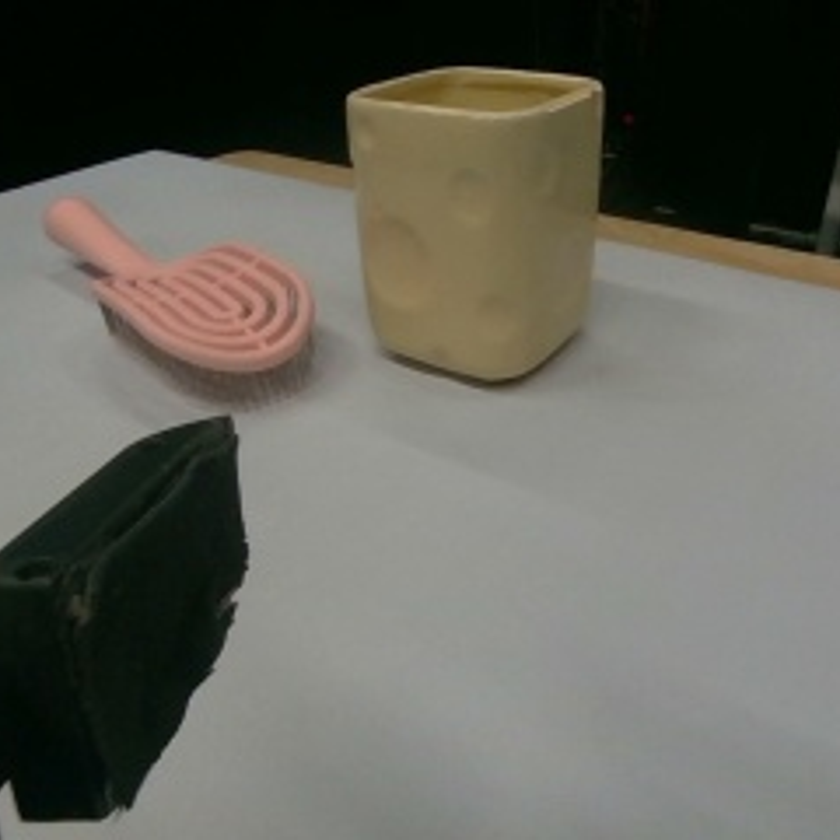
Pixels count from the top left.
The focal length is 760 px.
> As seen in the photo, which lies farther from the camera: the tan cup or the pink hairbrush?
the pink hairbrush
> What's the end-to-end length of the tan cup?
about 13.7 cm
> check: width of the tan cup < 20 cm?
yep
